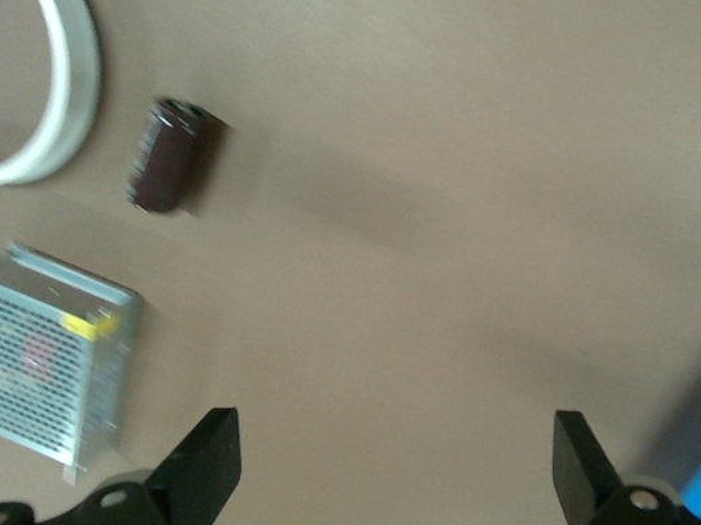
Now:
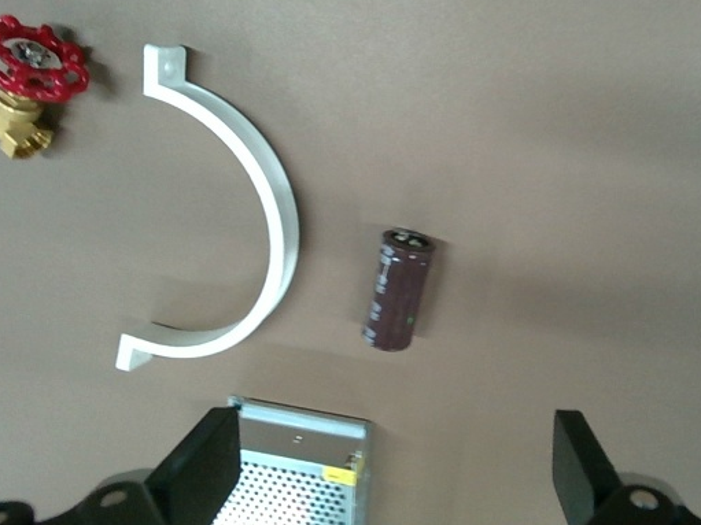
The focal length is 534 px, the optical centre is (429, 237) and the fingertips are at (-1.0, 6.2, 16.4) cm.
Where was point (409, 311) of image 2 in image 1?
[172, 176]
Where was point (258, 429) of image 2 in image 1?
[20, 272]
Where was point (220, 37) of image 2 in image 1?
out of view
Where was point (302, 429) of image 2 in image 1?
[65, 284]
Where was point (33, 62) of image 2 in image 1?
out of view
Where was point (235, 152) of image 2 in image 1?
out of view
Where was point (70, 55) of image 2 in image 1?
out of view
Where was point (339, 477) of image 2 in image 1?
[78, 328]
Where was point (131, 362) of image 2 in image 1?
out of view
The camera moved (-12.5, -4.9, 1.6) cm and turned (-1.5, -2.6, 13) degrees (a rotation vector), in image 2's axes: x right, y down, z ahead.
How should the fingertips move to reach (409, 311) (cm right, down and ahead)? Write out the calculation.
Match in image 1: (172, 176)
Lens distortion: small
Without the rotation = (172, 176) rotated by (1.5, 2.6, -13) degrees = (192, 219)
Parallax in x = 192 - 409 = -217 px
Pixels from centre = 192 - 429 = -237 px
Depth = (focal length * move right - pixels from centre * move ahead) / parallax = (534 * (-12.5) - (-237) * 1.6) / (-217) = (-6675 - (-379.2)) / (-217) = -6295.8 / (-217) = 29.0 cm
Right of the camera = (x - centre x) * depth / focal length = (409 - 429) * 29.0 / 534 = -1.1 cm
Down from the camera = (y - centre y) * depth / focal length = (311 - 237) * 29.0 / 534 = 4.0 cm
Offset = (right, down, depth) - fingertips = (-1.1, 4.0, 29.0) - (-1.0, 6.2, 16.4) = (-0.1, -2.2, 12.6) cm
Between the fingers? no
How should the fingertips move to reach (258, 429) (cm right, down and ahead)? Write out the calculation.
Match in image 1: (20, 272)
Lens distortion: small
Without the rotation = (20, 272) rotated by (1.5, 2.6, -13) degrees = (74, 342)
Parallax in x = 74 - 258 = -184 px
Pixels from centre = 74 - 429 = -355 px
Depth = (focal length * move right - pixels from centre * move ahead) / parallax = (534 * (-12.5) - (-355) * 1.6) / (-184) = (-6675 - (-568)) / (-184) = -6107 / (-184) = 33.2 cm
Right of the camera: about -10.7 cm
Down from the camera: about 12.1 cm
Offset = (right, down, depth) - fingertips = (-10.7, 12.1, 33.2) - (-1.0, 6.2, 16.4) = (-9.7, 5.9, 16.8) cm
Between the fingers? no
